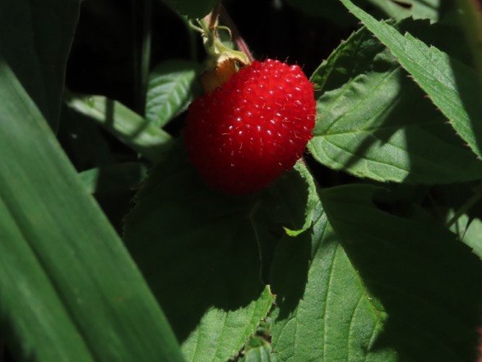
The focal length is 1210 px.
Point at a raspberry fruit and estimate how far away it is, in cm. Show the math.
Position in the image: (252, 127)
Edges: (202, 174), (304, 76)
Size in the image = √((304 - 202)² + (174 - 76)²) = 141 px
Physical size ≈ 1.6 cm
Distance from the camera = focal length × physical size / size in the image = 1210 × 1.6 / 141 = 13.7 cm
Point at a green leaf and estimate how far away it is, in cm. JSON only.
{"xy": [437, 80], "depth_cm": 13.0}
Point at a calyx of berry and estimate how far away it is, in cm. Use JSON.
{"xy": [218, 57], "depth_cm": 14.5}
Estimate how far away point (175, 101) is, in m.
0.180
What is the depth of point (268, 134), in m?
0.139
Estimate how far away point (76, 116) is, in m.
0.179
